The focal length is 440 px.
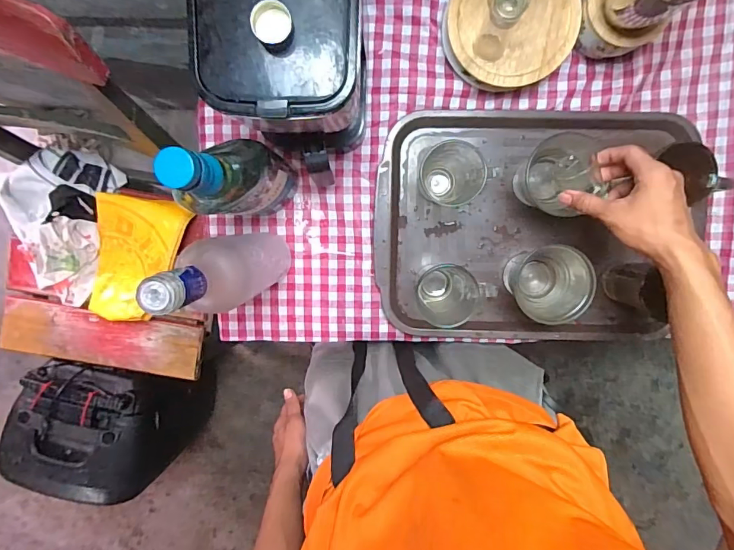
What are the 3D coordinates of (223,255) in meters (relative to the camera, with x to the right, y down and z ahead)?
(-0.128, -0.018, 0.393)

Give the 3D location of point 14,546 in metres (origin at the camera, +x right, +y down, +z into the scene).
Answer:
(-1.115, 0.858, 1.384)

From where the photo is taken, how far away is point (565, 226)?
602 millimetres

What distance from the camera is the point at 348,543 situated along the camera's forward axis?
1.245 ft

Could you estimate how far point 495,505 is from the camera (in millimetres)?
325

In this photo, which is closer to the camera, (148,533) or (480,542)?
(480,542)

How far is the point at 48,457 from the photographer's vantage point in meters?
0.86

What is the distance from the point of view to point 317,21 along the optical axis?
34.0 cm

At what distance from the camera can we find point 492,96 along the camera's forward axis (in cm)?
58.1

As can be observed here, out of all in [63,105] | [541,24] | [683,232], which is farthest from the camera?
[63,105]

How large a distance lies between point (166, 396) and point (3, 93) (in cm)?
84.7

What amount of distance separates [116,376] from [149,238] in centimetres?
31.2

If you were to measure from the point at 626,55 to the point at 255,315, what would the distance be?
601 millimetres

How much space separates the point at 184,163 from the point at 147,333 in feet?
2.22

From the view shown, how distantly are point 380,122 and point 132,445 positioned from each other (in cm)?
83.0

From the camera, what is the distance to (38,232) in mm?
824

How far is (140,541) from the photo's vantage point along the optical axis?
138.4 cm

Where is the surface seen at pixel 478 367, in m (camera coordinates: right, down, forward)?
(0.138, 0.115, 0.544)

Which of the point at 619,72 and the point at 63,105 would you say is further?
the point at 63,105

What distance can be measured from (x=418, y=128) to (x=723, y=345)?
1.333ft

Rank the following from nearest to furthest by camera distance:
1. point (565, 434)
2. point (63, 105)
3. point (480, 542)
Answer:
point (480, 542) → point (565, 434) → point (63, 105)

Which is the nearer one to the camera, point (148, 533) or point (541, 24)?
point (541, 24)

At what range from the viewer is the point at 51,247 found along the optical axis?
83.1 cm
